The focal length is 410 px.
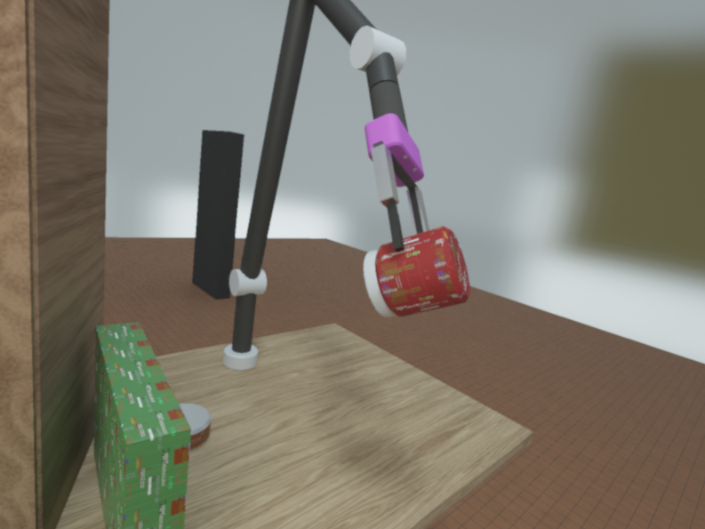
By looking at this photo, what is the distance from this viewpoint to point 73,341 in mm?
484

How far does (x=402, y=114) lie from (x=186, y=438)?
1.468 feet

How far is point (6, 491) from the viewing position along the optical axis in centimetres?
39.7

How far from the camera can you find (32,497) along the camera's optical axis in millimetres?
407

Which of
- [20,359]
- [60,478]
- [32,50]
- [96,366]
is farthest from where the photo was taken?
[96,366]

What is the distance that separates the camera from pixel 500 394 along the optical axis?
91.14 inches

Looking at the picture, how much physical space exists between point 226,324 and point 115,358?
2328mm

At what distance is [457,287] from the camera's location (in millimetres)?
420

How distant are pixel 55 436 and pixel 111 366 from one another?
0.305 ft

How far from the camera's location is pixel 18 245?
1.149 ft

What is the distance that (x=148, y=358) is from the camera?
1.579 feet

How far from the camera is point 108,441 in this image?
0.447 meters

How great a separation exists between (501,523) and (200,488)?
1.252 m

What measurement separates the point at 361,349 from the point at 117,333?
65.4cm

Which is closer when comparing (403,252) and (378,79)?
(403,252)

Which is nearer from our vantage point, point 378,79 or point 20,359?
point 20,359

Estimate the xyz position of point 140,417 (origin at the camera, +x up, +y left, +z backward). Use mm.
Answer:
(-141, 195, -376)

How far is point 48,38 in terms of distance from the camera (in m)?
0.352

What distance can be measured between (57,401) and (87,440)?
18.5 centimetres

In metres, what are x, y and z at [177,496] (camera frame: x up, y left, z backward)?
(-0.218, 0.164, -0.383)

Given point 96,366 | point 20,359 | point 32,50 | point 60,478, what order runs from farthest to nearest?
point 96,366 > point 60,478 > point 20,359 > point 32,50

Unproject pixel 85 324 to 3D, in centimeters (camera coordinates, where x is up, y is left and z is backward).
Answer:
(-7.7, 34.7, -53.1)

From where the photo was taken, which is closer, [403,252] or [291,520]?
[403,252]
